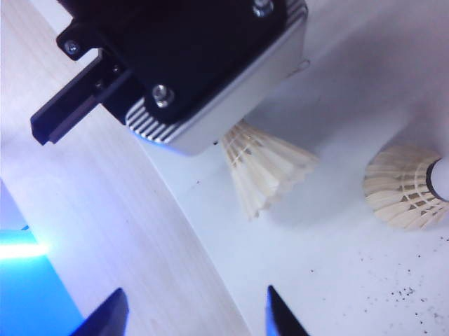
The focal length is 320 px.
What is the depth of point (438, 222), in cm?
23.8
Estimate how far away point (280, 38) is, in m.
0.104
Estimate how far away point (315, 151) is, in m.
0.256
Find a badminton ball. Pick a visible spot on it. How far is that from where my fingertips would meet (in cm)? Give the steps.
Where the fingertips would meet: at (198, 290), depth ≈ 9.6 cm
Badminton ball: at (405, 185), depth ≈ 20.3 cm
Ahead = object depth - fingertip depth = 20.3 - 9.6 = 10.7 cm
Right of the fingertips ≈ 12.1 cm
Down from the fingertips ≈ -2.6 cm
Distance = √(ahead² + right² + down²) = √(10.7² + 12.1² + (-2.6)²) = 16.4 cm
